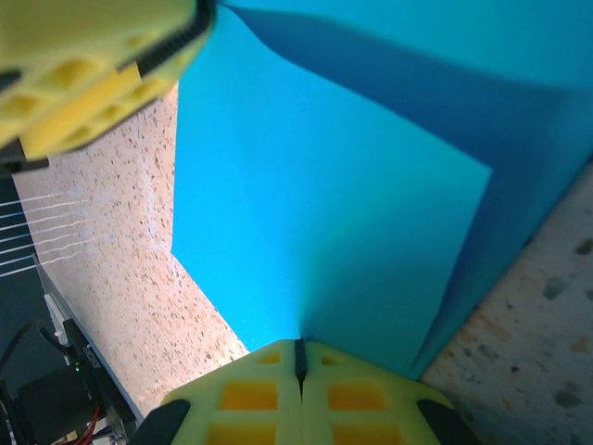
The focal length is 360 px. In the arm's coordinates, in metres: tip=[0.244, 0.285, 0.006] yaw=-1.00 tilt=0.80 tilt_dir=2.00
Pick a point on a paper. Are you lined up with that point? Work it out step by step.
Paper: pixel (324, 213)
Where the gripper would land, going straight down: (308, 357)
Error right in the picture ≈ 0.006 m
Error up in the picture ≈ 0.041 m
Picture right, in the arm's axes = (cos(yaw), sin(yaw)) = (cos(-1.00), sin(-1.00)) = (0.540, -0.841)
Picture up, in the arm's axes = (-sin(yaw), cos(yaw)) = (0.841, 0.540)
Move = error right * picture right + error up * picture up = 0.006 * (0.540, -0.841) + 0.041 * (0.841, 0.540) = (0.038, 0.017) m
New position = tip + move = (0.244, 0.285) + (0.038, 0.017) = (0.282, 0.302) m
Distance to move = sqrt(0.038^2 + 0.017^2) = 0.042 m
Lined up (within 0.02 m)? 0.042 >= 0.02, so no
